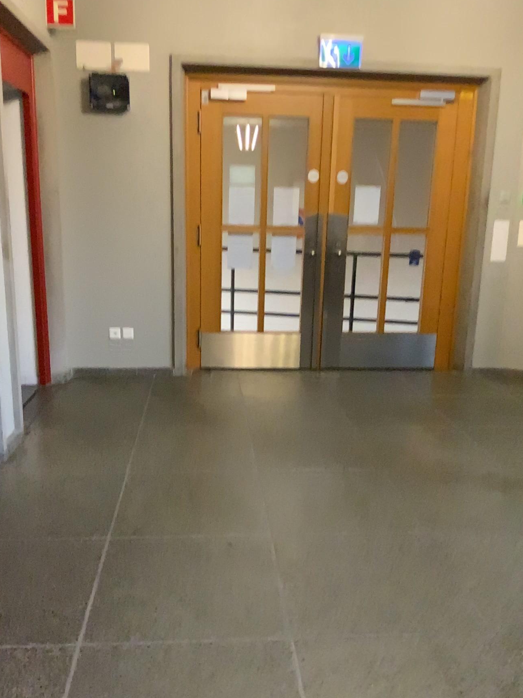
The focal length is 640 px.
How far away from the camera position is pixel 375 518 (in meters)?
2.95

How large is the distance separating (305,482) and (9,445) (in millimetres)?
1654

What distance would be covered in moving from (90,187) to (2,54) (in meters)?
1.05

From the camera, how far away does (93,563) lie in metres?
2.51

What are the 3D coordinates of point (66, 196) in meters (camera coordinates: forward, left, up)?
(4.80, 1.46, 1.14)

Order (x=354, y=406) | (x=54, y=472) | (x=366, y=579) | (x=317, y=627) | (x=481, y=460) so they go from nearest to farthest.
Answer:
1. (x=317, y=627)
2. (x=366, y=579)
3. (x=54, y=472)
4. (x=481, y=460)
5. (x=354, y=406)

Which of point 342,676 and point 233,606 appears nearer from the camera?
point 342,676

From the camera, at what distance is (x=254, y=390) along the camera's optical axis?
16.1 ft

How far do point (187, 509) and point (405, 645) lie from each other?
3.96 feet

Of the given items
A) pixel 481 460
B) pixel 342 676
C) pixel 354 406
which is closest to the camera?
pixel 342 676

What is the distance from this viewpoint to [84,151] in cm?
479

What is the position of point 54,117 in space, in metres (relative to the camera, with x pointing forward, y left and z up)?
(4.67, 1.51, 1.68)

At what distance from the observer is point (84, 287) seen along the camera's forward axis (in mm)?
4929

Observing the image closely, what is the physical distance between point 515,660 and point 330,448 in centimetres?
179

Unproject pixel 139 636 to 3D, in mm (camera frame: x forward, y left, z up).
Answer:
(2104, 402, -944)

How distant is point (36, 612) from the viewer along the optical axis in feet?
7.24

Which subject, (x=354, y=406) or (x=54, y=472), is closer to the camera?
(x=54, y=472)

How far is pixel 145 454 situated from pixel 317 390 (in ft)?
5.81

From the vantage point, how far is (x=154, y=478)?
3264 mm

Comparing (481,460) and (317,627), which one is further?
(481,460)

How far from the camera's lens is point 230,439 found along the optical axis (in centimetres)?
384

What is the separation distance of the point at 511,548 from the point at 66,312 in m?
3.54

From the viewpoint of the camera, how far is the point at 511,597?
7.84 ft
